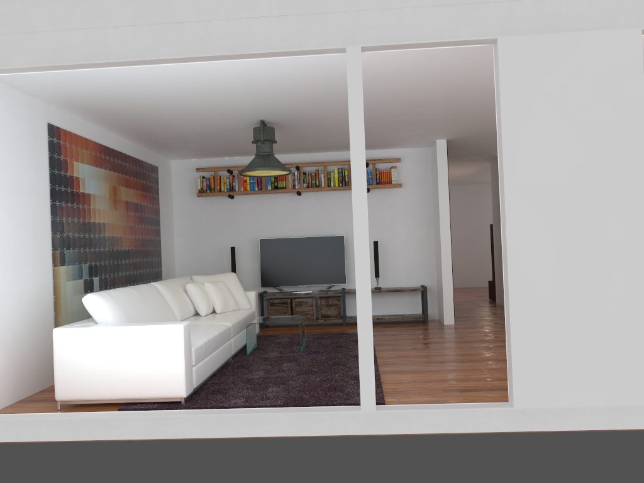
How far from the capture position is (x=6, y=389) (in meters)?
4.25

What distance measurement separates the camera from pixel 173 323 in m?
4.07

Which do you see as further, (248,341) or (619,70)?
(248,341)

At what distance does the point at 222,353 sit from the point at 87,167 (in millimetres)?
2382

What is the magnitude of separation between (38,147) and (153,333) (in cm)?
209

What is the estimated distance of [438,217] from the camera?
772 cm

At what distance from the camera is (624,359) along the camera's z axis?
10.2 feet

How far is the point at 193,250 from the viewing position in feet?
27.3

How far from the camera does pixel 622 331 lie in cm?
310

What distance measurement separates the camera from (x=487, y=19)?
3.26 m

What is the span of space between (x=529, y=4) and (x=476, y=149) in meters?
5.41

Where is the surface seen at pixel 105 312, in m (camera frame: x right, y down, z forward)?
(-1.67, 0.55, 4.29)

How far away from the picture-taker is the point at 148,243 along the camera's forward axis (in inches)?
286

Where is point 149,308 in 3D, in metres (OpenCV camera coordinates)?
(-1.53, 0.60, 4.98)

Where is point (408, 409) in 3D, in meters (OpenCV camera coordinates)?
(0.49, 0.96, 3.19)

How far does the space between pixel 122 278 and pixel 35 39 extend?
3.47m

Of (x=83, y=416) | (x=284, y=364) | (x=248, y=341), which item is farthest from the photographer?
(x=248, y=341)

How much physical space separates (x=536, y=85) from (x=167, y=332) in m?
2.91

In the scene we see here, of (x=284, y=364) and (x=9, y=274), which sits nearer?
(x=9, y=274)

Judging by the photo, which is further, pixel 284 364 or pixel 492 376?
pixel 284 364

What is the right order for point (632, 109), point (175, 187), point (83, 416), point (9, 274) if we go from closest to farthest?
point (632, 109)
point (83, 416)
point (9, 274)
point (175, 187)

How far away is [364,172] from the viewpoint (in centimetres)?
320

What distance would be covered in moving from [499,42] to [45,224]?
3.96 m
